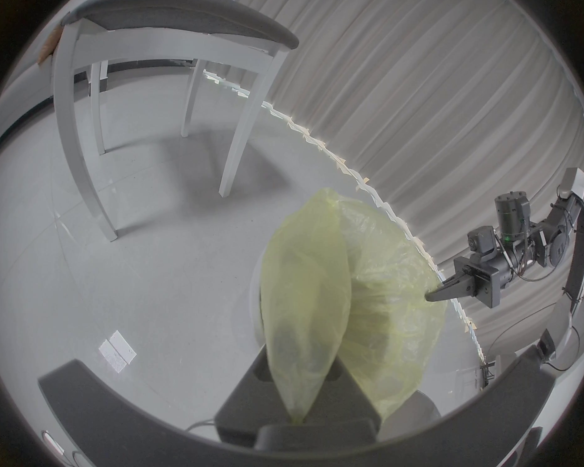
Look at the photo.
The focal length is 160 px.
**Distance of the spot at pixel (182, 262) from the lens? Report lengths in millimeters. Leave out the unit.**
325

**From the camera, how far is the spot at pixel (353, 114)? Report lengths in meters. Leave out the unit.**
0.948

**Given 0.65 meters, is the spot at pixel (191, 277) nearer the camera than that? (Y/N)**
Y

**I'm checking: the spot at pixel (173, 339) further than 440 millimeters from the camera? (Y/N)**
N

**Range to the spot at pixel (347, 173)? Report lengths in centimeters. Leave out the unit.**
117.6

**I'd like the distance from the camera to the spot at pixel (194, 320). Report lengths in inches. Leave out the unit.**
10.9

